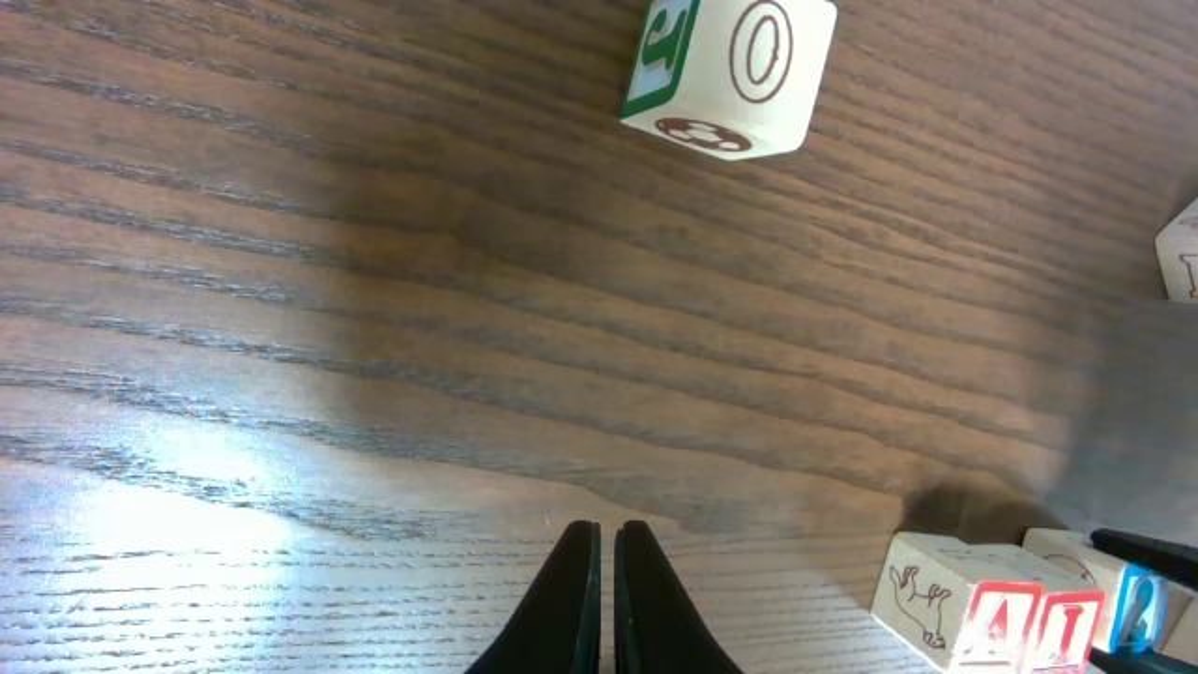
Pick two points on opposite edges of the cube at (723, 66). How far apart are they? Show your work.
True size ≈ 3.9 cm
Endpoints: (640, 46), (816, 90)
Size in the image = √((816 - 640)² + (90 - 46)²) = 181 px
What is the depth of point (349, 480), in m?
0.133
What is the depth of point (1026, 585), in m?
0.175
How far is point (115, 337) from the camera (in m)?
0.114
